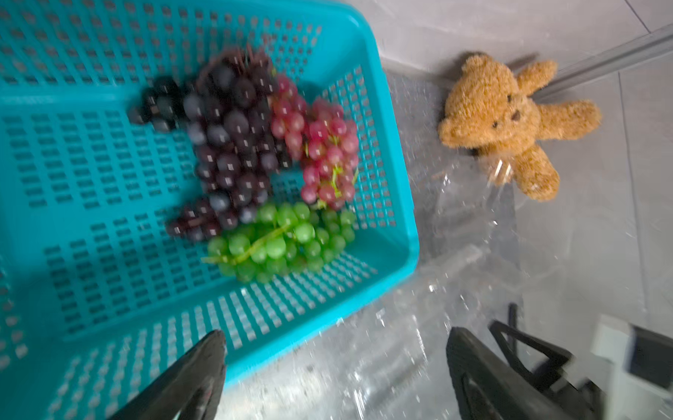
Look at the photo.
**Question:** What is the depth value of the spot at pixel column 529, row 295?
(1) 189 centimetres (2) 60 centimetres (3) 129 centimetres (4) 88 centimetres
**Answer:** 2

**Question:** For the log: distance between the spot at pixel column 535, row 79 and the spot at pixel column 529, row 295?
(1) 89 centimetres (2) 45 centimetres
**Answer:** 2

**Question:** Please tell me whether the spot at pixel column 47, row 317 or the spot at pixel column 68, row 399 is farther from the camera.
(1) the spot at pixel column 47, row 317 (2) the spot at pixel column 68, row 399
**Answer:** 1

**Question:** Please tell me the depth of the spot at pixel column 106, row 372 as seen from the camera.
(1) 8 centimetres (2) 4 centimetres (3) 17 centimetres (4) 2 centimetres
**Answer:** 3

**Question:** Please report the distance between the lens and the spot at pixel column 535, row 79.
(1) 44 centimetres (2) 21 centimetres
**Answer:** 1

**Question:** Estimate the extra distance from the camera to the spot at pixel column 491, row 117 compared with the spot at pixel column 365, row 230.
(1) 10 centimetres (2) 6 centimetres
**Answer:** 1

**Question:** Judging from the image, how far is the spot at pixel column 491, row 117 from the spot at pixel column 47, row 317?
(1) 300 centimetres (2) 57 centimetres (3) 172 centimetres (4) 99 centimetres
**Answer:** 2

**Question:** how far apart the spot at pixel column 365, row 230 and the spot at pixel column 106, row 372
(1) 24 centimetres (2) 156 centimetres (3) 84 centimetres (4) 45 centimetres
**Answer:** 1

